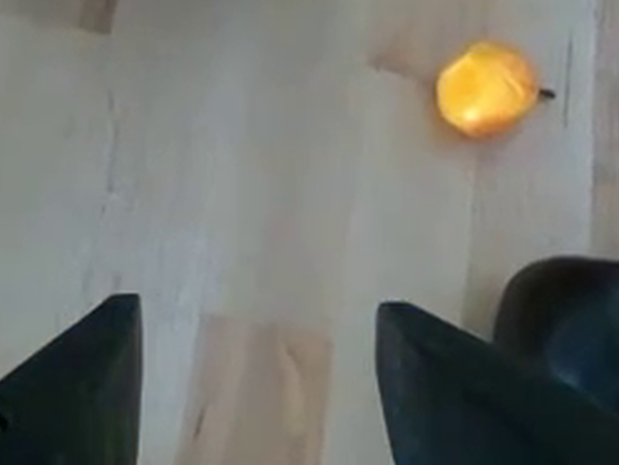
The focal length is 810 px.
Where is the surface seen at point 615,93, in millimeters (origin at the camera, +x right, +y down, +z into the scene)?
(112, -52, 316)

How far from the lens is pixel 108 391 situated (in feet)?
0.260

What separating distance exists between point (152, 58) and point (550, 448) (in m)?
0.208

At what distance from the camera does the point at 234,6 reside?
26.7cm

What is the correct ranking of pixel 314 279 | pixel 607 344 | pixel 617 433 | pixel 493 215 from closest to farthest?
1. pixel 617 433
2. pixel 607 344
3. pixel 314 279
4. pixel 493 215

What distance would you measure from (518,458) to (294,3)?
0.225 metres

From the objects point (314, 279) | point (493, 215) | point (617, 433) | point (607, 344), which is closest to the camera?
point (617, 433)

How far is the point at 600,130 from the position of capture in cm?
31.0

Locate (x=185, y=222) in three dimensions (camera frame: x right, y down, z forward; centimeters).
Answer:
(-3.9, -0.3, 24.6)

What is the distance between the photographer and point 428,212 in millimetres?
277

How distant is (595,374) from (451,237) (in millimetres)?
65

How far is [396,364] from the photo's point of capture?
10.1cm

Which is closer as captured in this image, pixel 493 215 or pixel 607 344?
pixel 607 344

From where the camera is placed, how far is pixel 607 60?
0.318 metres

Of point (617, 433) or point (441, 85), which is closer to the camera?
point (617, 433)

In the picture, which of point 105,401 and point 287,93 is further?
point 287,93

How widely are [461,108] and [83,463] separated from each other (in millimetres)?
222

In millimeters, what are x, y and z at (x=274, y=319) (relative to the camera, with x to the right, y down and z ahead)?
(-12, 26, 251)

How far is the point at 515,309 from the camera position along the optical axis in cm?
25.4

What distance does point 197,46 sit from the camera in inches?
10.20

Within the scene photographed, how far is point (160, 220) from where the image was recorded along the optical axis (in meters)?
0.244

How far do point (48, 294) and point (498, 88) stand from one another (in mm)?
155

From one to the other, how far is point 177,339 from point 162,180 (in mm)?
49
